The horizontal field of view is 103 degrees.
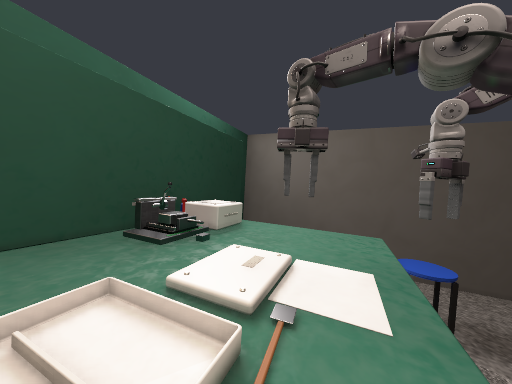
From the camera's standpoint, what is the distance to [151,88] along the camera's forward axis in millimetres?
1680

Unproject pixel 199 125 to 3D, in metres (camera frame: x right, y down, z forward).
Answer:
(-0.475, -0.558, 1.712)

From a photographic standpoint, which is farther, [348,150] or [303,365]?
[348,150]

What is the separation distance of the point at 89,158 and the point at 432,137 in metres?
1.363

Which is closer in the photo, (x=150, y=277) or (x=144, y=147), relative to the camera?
(x=150, y=277)

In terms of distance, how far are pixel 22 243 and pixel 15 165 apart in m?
0.308

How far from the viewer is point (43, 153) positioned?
0.849 meters

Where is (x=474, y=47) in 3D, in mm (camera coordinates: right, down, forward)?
(298, -197, 278)

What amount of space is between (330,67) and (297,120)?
4.63 inches

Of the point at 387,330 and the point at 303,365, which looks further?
the point at 387,330

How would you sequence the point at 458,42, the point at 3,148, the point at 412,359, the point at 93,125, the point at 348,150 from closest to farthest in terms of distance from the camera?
the point at 458,42 < the point at 412,359 < the point at 3,148 < the point at 93,125 < the point at 348,150

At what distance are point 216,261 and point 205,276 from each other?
115 mm

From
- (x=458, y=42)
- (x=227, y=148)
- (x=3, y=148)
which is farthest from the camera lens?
(x=227, y=148)

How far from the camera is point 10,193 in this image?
77.2cm

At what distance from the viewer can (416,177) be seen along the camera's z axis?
241.7cm

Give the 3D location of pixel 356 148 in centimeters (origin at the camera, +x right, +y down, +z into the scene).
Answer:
(131.8, -57.0, 267.3)

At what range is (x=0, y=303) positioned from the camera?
461 mm

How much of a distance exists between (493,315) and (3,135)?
11.445 feet

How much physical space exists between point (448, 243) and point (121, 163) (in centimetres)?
323.7

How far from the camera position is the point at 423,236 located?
94.26 inches

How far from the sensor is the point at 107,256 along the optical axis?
2.521ft

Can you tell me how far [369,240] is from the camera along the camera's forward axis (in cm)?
125.8

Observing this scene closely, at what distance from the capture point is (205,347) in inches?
14.28
